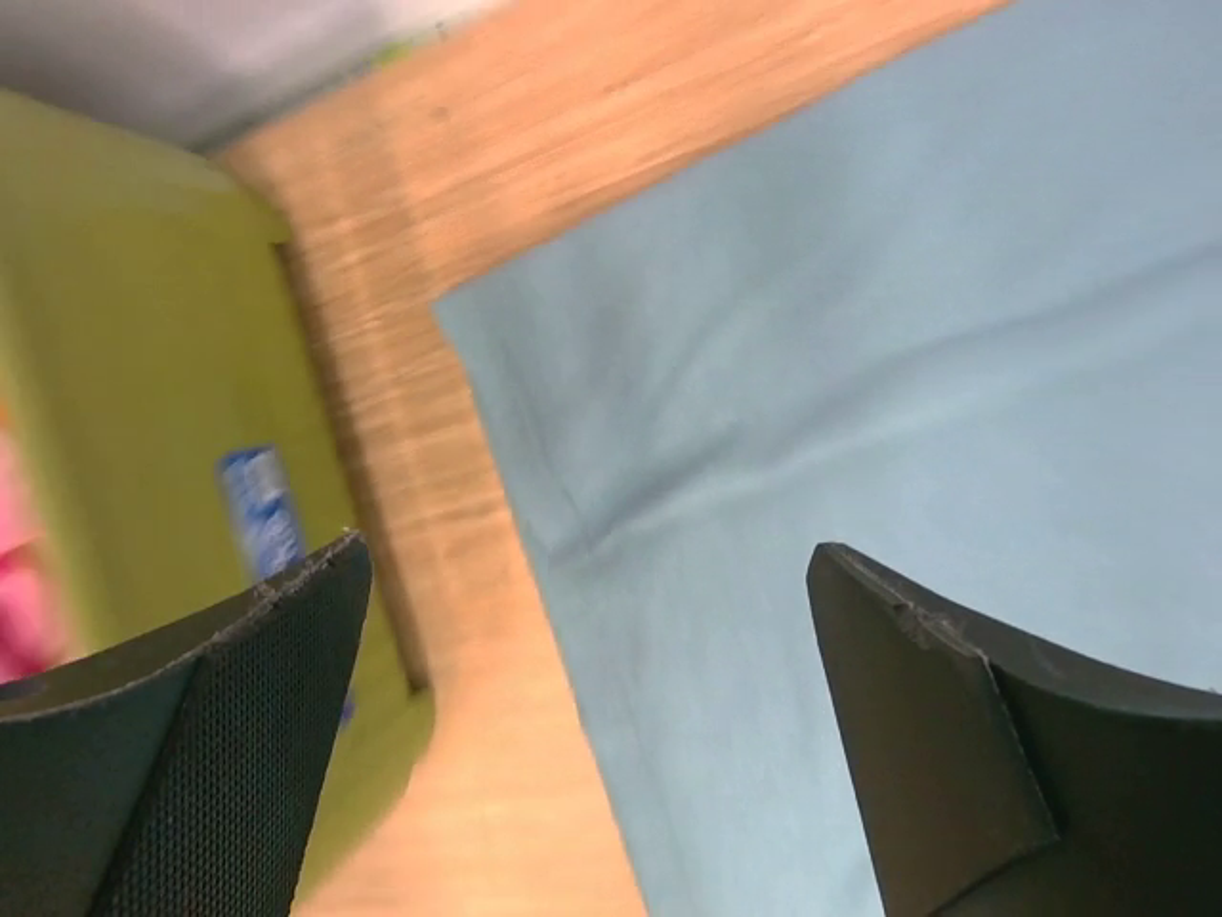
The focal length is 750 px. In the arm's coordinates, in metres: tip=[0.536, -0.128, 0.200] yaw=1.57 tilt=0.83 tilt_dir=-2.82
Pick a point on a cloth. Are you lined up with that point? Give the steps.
Cloth: pixel (909, 329)
Where the gripper would land, going straight down: (734, 463)
Gap right in the image ≈ 0.068 m
Gap up in the image ≈ 0.056 m
Image right, in the arm's axes = (cos(yaw), sin(yaw)) = (cos(1.57), sin(1.57)) = (0.001, 1.000)
Image up, in the arm's axes = (-sin(yaw), cos(yaw)) = (-1.000, 0.001)
Move = gap right · image right + gap up · image up = 0.068 · (0.001, 1.000) + 0.056 · (-1.000, 0.001) = (-0.056, 0.068) m
Target = tip + move = (0.536, -0.128) + (-0.056, 0.068) = (0.480, -0.060) m
Length of the move = √((-0.056)² + 0.068²) = 0.088 m
Lined up (within 0.02 m)? 0.088 ≥ 0.02, so no
